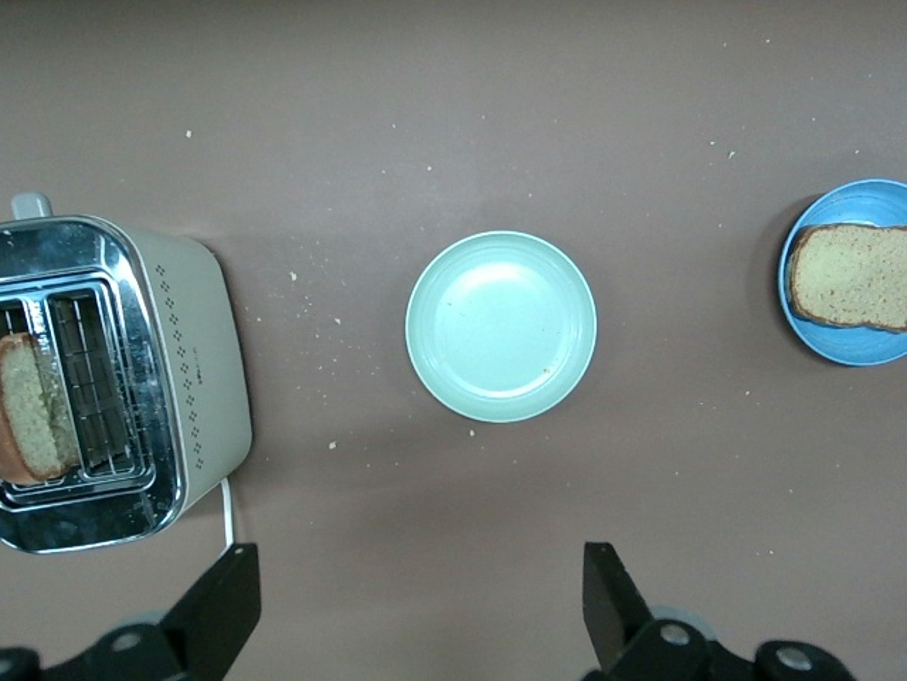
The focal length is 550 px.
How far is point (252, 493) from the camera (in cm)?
59.7
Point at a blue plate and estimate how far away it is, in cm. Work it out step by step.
Location: (502, 305)
Edges: (433, 394), (568, 258)
Apparent span = √((568 − 433)² + (394 − 258)²) = 192 px
True span ≈ 20.0 cm
Depth = focal length × true span ÷ apparent span = 550 × 20.0 ÷ 192 = 57.3 cm
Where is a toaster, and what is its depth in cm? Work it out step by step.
Location: (124, 308)
Edges: (126, 227), (126, 541)
Apparent span = 541 − 227 = 314 px
True span ≈ 23.6 cm
Depth = focal length × true span ÷ apparent span = 550 × 23.6 ÷ 314 = 41.3 cm
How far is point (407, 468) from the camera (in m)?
0.603
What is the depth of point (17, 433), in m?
0.365
